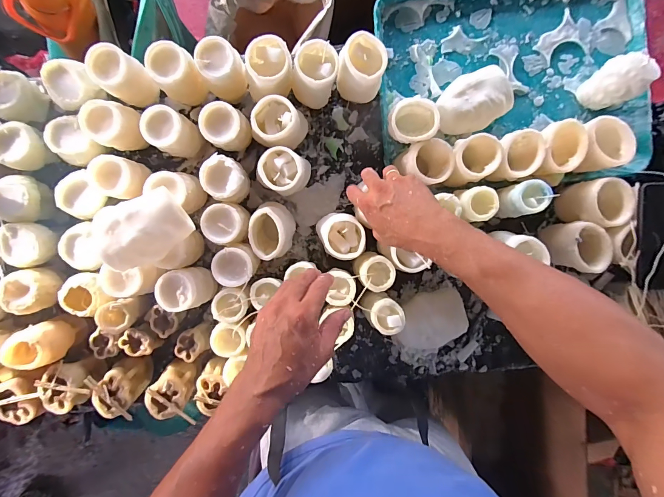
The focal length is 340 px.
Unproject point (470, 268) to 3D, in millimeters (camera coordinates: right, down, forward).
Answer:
(146, 21, 370)

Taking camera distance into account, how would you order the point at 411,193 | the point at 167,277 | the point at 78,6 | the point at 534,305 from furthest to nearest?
the point at 78,6, the point at 167,277, the point at 411,193, the point at 534,305

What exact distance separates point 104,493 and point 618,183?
1814 mm

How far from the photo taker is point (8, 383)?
0.48m

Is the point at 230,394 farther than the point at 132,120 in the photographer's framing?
No

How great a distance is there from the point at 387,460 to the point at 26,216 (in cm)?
60.1

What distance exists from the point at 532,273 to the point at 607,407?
123 mm

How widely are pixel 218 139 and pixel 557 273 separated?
1.421 feet

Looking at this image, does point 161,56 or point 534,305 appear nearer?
point 534,305

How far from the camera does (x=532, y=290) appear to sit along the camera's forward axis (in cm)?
33.6

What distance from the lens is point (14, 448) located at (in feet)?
3.80

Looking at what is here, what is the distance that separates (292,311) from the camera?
0.34m

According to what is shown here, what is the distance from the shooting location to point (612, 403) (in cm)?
30.5

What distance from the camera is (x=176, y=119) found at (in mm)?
459

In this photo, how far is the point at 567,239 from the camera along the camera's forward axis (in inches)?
21.30

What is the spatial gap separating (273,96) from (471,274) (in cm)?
34.9

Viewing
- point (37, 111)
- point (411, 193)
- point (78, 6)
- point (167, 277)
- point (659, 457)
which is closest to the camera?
point (659, 457)

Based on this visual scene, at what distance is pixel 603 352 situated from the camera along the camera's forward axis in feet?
0.99

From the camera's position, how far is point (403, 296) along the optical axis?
1.969ft

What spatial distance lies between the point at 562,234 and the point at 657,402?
1.104ft

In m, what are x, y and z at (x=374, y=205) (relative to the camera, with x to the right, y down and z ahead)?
(0.052, -0.055, 0.426)

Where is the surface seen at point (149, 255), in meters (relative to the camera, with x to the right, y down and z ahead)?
(-0.240, 0.009, 0.430)

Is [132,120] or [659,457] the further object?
[132,120]
